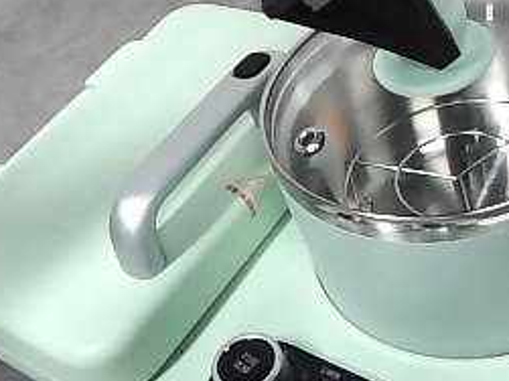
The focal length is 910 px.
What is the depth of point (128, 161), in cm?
50.4
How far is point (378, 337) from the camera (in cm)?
40.9
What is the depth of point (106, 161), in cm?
51.0
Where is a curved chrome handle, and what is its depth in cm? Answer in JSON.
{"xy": [134, 219], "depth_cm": 42.6}
